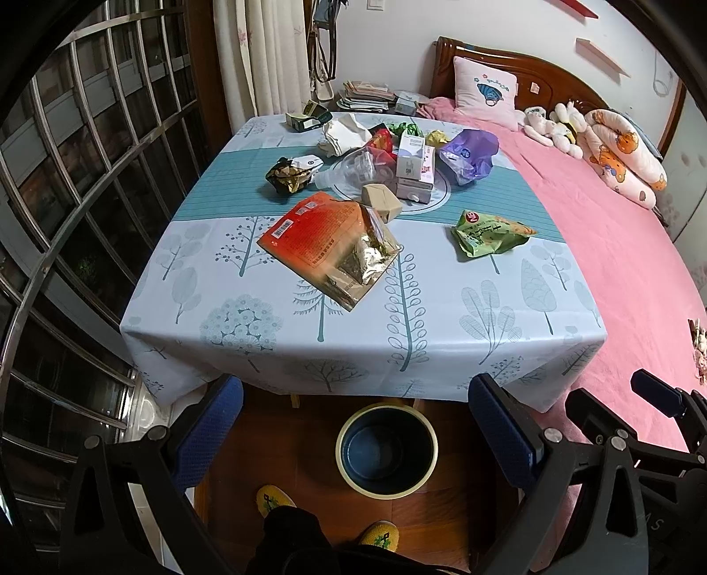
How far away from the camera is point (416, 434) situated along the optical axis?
2.074 ft

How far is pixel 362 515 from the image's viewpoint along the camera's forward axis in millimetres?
630

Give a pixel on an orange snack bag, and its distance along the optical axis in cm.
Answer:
[327,248], 30.1 cm

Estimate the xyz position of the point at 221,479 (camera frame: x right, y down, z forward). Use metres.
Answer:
(-0.429, 0.591, 0.665)

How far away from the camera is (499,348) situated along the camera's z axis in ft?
0.84

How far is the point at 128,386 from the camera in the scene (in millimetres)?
489

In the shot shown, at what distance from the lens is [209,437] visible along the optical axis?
76 millimetres

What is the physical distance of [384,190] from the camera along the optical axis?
1.148 ft

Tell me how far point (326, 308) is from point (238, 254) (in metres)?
0.14

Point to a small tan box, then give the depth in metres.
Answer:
[382, 201], 0.335 metres

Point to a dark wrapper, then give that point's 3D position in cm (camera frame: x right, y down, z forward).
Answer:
(285, 177), at (-9.3, -16.6, 34.3)

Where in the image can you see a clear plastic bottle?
[354,170]

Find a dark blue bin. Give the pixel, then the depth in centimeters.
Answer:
(387, 449), 74.2 centimeters

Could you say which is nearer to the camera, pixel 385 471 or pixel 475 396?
pixel 475 396

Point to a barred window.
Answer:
(66, 199)

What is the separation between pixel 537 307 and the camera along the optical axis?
0.28 m

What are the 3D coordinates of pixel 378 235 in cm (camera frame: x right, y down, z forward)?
(2.8, -6.9, 29.3)

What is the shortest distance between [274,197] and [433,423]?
2.593 feet

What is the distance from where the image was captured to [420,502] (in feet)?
2.13

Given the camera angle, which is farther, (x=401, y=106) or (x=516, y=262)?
(x=401, y=106)

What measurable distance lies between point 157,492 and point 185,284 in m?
0.30

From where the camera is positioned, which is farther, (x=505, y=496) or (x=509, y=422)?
(x=505, y=496)

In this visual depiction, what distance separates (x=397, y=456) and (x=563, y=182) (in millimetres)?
1179
